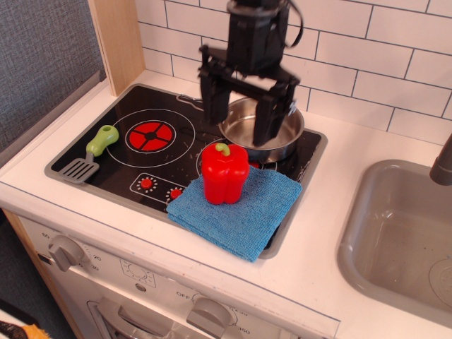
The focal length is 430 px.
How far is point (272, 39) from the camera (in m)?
0.354
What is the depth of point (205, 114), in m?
0.402
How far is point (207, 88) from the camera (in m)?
0.384
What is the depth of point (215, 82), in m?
0.381
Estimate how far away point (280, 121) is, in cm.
37.7
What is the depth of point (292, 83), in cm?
33.7
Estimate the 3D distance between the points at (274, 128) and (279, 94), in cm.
4.3
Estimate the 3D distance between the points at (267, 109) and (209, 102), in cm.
6.4
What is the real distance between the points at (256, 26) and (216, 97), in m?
0.085
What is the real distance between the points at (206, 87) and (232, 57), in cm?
4.1
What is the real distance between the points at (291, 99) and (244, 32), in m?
0.064
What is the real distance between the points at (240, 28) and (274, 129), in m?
0.094
